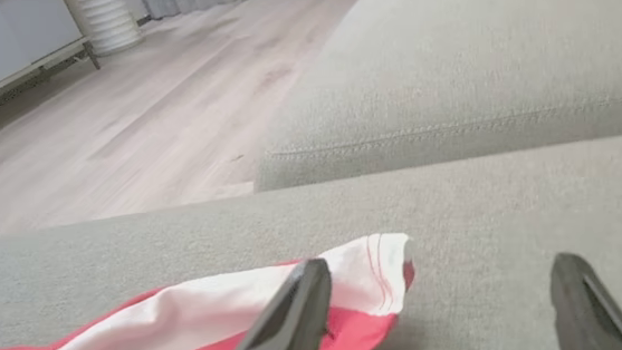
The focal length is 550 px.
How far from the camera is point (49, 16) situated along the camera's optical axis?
9.252ft

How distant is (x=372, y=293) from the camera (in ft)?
0.630

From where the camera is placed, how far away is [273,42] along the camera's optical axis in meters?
2.497

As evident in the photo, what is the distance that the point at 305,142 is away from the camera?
545 millimetres

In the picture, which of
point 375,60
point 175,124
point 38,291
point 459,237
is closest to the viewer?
point 459,237

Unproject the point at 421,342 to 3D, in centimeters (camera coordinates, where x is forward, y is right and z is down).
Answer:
(19.9, 4.0, 6.3)

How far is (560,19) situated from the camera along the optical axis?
0.544 metres

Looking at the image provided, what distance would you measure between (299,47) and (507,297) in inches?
85.51

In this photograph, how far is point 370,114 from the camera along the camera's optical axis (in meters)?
0.526

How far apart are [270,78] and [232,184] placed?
2.599 feet

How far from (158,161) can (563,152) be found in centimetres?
144.0

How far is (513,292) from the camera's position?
205 mm

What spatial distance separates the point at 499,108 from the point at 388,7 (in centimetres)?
37.6

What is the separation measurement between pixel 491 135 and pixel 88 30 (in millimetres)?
3045

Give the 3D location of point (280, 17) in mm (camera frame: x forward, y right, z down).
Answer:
(2954, -135, -787)

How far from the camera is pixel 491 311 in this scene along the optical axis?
0.200m

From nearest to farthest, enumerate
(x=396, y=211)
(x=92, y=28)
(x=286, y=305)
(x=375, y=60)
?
(x=286, y=305) < (x=396, y=211) < (x=375, y=60) < (x=92, y=28)

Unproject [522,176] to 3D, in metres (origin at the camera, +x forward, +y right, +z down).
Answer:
(0.294, 0.117, 0.000)

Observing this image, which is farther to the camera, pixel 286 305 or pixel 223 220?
pixel 223 220

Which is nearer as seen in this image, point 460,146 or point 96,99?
point 460,146

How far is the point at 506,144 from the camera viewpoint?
1.518 ft

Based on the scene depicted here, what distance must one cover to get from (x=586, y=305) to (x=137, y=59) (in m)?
3.085

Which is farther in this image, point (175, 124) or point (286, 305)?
point (175, 124)
